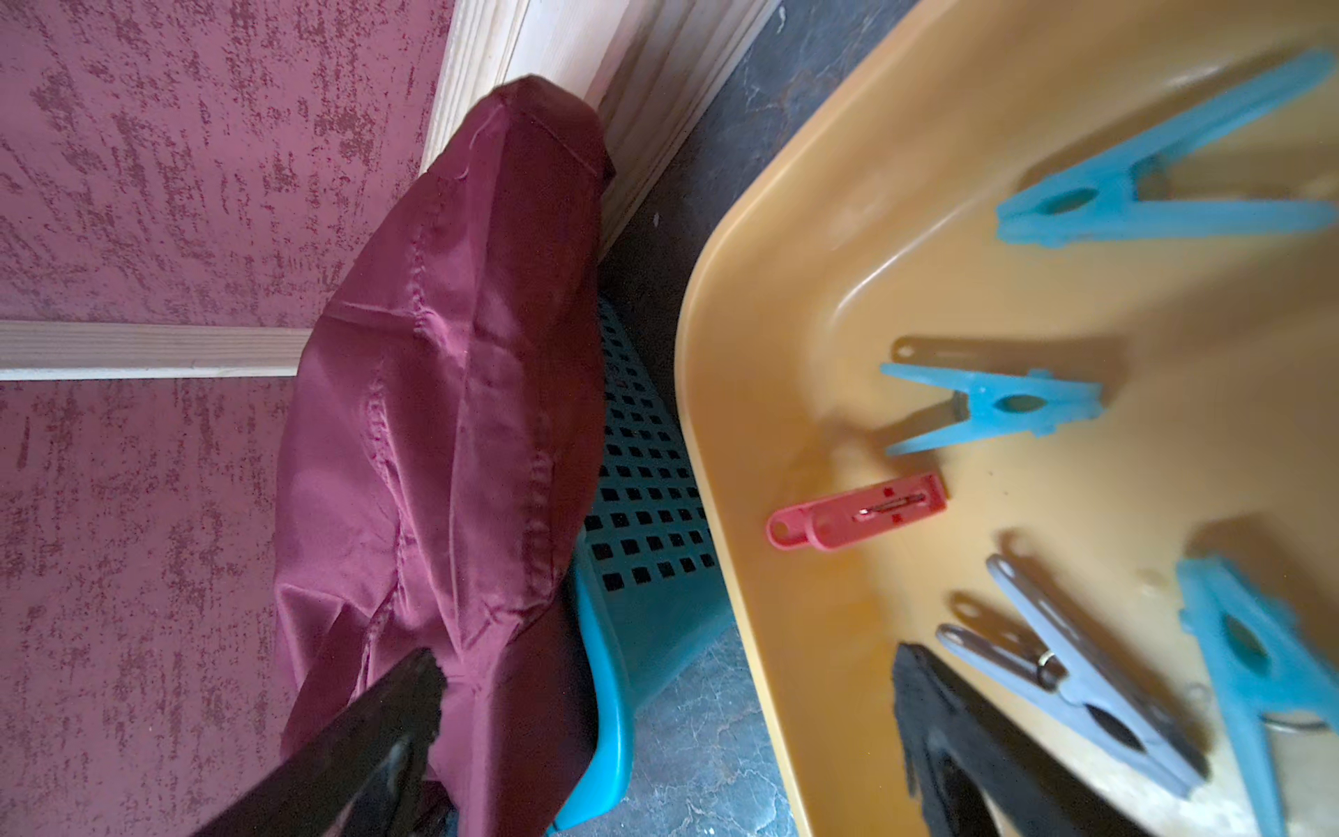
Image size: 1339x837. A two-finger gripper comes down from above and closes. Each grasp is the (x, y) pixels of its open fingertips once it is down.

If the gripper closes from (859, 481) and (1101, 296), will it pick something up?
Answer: No

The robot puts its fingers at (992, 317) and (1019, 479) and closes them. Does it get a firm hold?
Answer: Yes

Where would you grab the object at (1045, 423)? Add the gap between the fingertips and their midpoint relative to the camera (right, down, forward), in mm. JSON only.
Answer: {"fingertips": [[955, 296], [1047, 509]], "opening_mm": 62, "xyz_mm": [99, -3, 137]}

